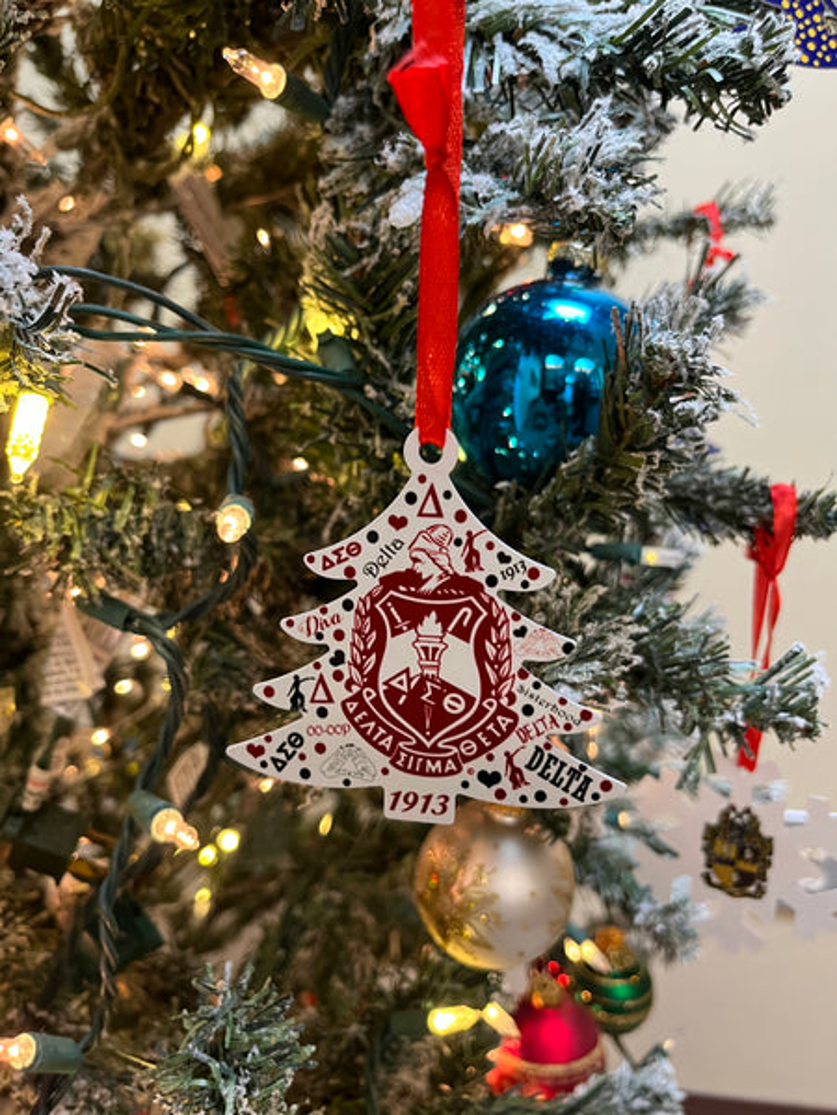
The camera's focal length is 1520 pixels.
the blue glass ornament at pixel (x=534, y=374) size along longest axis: 2.6 inches.
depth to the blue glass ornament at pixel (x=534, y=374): 17.1 inches.
